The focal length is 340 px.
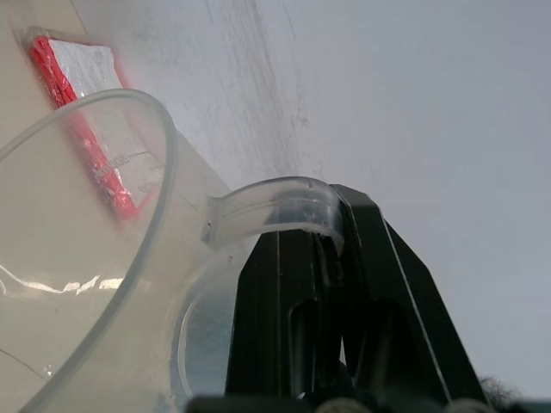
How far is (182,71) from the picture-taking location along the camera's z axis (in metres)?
0.518

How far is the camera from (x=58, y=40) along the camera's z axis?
0.379m

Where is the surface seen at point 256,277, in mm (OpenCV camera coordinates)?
(-4, 14, 64)

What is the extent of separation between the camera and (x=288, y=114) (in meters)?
0.557

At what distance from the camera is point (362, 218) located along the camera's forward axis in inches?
2.78

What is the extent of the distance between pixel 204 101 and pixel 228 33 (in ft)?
0.357

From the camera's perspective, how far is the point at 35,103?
320 millimetres

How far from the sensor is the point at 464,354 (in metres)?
0.060

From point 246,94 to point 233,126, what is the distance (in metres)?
0.058

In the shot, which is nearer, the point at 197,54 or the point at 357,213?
the point at 357,213

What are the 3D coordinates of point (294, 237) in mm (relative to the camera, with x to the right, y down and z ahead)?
(4, 7, 68)

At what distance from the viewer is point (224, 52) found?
513 mm

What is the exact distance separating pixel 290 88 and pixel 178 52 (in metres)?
0.178

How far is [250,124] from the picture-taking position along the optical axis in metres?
0.572

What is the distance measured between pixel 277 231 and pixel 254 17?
1.655ft

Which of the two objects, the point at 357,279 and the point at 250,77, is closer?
the point at 357,279

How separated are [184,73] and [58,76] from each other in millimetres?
197

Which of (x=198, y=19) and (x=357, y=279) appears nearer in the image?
(x=357, y=279)

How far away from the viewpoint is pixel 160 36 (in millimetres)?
482

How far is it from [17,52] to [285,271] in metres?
0.393

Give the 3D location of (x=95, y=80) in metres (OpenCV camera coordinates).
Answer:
(-0.234, -0.162, 0.436)
